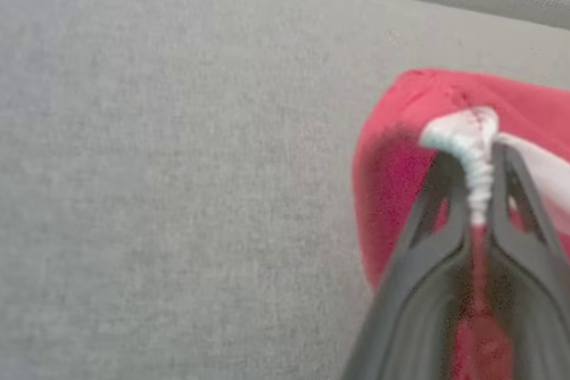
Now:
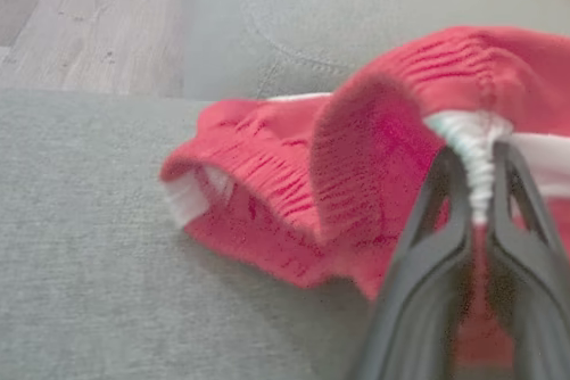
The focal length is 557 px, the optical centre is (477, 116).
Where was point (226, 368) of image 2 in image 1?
[146, 122]
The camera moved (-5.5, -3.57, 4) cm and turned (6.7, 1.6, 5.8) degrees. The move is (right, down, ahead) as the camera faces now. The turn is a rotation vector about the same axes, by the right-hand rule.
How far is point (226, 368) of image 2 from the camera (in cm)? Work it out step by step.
In image 1: (146, 122)
Lens distortion: small
Corrected for the turn = (146, 122) rotated by (-6.7, -1.6, -5.8) degrees = (126, 223)
Disparity in y = 223 - 368 = -145 px
Pixels from centre = 223 - 116 = 107 px
Depth = (focal length × move down - pixels from centre × move ahead) / disparity = (557 × (-3.57) - 107 × 4) / (-145) = (-1988.49 - 428) / (-145) = -2416.49 / (-145) = 16.7 cm
